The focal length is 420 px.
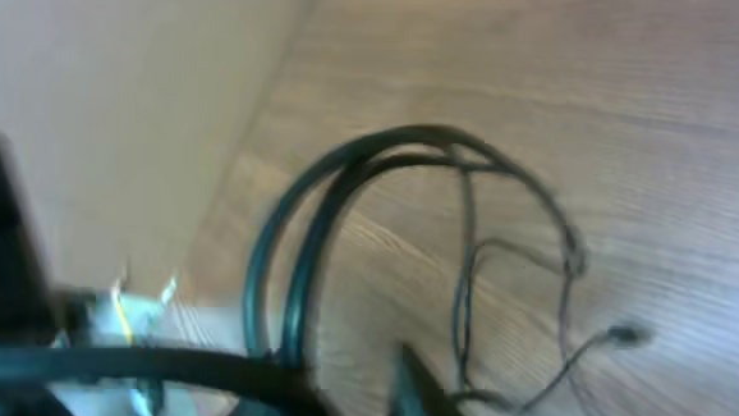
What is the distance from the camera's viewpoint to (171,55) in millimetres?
761

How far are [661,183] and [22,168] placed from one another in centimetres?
89.1

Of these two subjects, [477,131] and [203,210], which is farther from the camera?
[203,210]

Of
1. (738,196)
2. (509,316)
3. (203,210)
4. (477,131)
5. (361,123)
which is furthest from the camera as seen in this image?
(203,210)

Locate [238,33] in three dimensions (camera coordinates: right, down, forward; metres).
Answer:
(-0.264, -0.350, 0.824)

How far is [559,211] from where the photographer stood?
1.380ft

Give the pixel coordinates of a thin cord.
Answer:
(564,256)

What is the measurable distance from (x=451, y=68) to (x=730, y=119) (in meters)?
0.315

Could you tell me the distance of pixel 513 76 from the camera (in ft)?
1.669

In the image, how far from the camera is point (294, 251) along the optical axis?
654 millimetres

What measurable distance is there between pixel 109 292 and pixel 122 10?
0.530 meters

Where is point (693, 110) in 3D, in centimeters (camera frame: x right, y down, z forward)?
(28.9, -8.7, 37.4)

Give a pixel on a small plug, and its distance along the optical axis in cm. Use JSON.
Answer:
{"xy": [624, 334], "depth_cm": 35.2}

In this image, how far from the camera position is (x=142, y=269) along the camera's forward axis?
842 mm

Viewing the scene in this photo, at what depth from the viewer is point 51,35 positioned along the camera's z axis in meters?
0.643

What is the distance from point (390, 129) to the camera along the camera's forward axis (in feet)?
1.987

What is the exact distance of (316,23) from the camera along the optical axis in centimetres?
86.4

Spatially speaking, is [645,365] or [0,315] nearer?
[0,315]

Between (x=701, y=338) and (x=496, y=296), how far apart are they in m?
0.165
